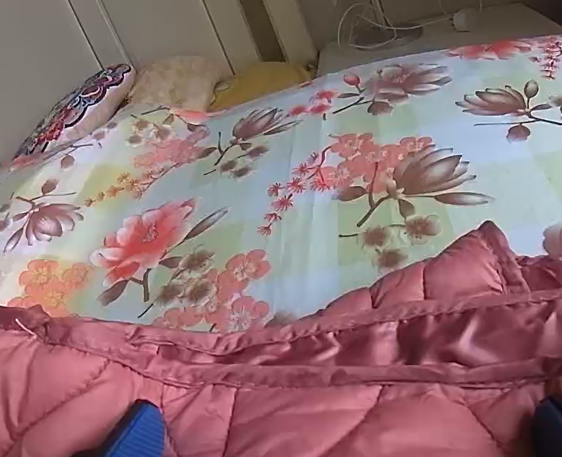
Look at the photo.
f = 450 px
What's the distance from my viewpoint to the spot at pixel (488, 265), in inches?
5.4 inches
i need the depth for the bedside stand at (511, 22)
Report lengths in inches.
30.8 inches
